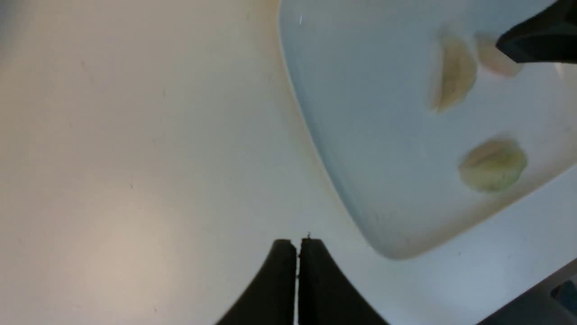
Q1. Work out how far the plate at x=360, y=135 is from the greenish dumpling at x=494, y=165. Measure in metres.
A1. That's roughly 0.115 metres.

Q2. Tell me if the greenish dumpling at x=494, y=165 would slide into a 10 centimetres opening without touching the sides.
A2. yes

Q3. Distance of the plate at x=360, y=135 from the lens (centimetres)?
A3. Maybe 33.3 centimetres.

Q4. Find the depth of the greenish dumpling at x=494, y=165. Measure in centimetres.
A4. It's 34.2 centimetres away.

